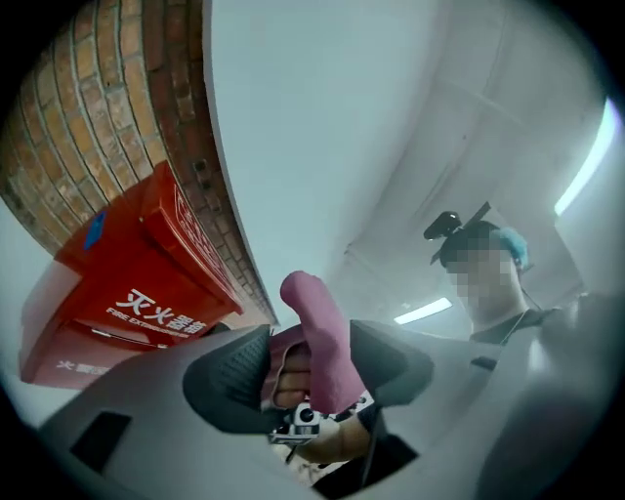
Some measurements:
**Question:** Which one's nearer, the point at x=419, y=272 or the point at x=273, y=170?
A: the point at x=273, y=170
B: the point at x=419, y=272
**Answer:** A

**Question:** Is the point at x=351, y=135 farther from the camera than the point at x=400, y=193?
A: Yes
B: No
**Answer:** B

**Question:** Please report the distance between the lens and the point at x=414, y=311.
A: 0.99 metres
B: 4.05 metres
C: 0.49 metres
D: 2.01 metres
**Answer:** D

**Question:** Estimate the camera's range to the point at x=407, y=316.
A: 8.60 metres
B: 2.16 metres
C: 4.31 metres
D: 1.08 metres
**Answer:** B

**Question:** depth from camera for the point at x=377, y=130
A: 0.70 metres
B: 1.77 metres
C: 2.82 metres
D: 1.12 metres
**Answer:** A

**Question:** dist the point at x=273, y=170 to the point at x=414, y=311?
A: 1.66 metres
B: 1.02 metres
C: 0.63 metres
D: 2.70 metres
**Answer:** D

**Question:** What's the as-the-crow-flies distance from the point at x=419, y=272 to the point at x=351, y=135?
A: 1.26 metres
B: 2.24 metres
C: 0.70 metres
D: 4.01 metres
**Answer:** B

